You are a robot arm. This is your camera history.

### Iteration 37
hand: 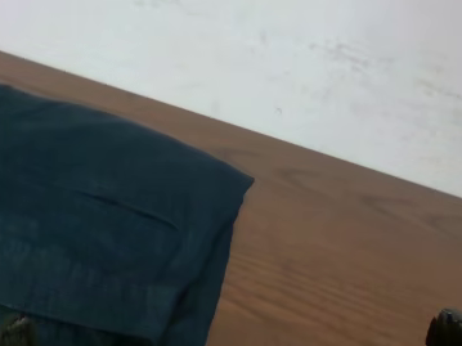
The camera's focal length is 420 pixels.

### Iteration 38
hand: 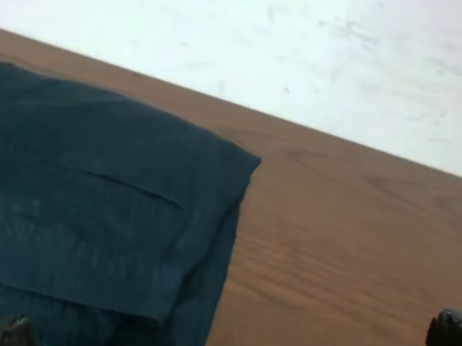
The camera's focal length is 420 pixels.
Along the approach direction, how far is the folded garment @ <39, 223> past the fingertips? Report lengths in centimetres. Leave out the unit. 15.4
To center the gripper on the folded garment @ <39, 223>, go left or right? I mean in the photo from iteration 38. left
